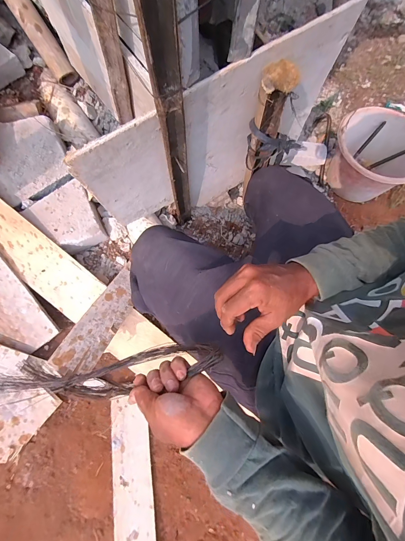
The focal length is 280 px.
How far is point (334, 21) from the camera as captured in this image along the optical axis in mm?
399

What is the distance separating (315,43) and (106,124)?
1.894ft

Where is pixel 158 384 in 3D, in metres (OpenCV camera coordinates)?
(-0.052, 0.133, 0.353)

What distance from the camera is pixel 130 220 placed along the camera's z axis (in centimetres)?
60.2

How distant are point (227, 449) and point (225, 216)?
62.5 cm

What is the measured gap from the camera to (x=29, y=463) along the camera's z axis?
584 millimetres

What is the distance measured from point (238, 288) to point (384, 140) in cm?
90.3

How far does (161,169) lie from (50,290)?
0.371 meters

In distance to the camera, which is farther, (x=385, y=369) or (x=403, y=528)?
(x=385, y=369)

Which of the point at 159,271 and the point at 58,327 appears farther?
the point at 58,327

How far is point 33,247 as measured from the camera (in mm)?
627

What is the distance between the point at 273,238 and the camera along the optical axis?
1.775 feet

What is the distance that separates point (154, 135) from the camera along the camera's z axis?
1.287 feet

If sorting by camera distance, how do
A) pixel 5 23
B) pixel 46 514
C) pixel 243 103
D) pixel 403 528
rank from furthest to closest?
pixel 5 23
pixel 46 514
pixel 243 103
pixel 403 528

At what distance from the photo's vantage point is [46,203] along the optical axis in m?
0.649

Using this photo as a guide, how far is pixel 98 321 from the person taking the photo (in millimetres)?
590

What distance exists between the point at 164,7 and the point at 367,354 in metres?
0.362

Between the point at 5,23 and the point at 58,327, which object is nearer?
the point at 58,327

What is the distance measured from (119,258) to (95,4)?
19.31 inches

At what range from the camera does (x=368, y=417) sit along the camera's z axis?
213 mm

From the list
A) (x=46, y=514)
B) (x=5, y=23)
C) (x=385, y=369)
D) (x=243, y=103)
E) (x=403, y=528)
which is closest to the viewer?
(x=403, y=528)

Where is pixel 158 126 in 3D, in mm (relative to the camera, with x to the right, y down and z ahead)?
(-62, -204, 378)

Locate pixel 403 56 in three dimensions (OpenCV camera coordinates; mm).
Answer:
(824, -874, 1026)
